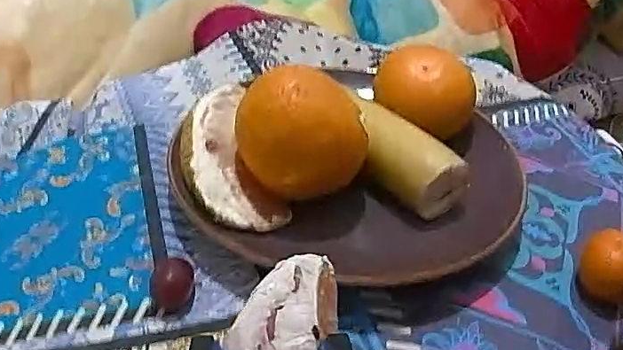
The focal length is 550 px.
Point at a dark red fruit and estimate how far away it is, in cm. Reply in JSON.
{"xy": [170, 284], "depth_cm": 23.0}
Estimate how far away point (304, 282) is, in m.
0.122
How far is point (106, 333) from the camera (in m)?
0.225
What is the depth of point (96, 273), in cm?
25.0
